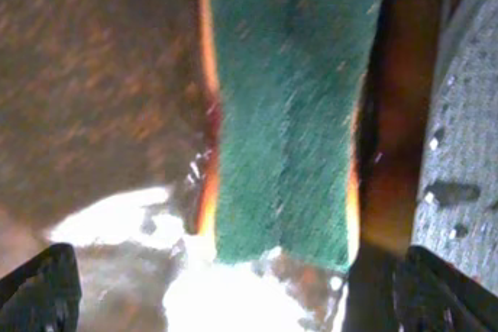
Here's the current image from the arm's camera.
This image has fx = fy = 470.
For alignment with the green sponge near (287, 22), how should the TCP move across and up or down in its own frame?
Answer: 1.5cm to the right; 3.4cm up
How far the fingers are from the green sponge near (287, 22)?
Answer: 7.1cm
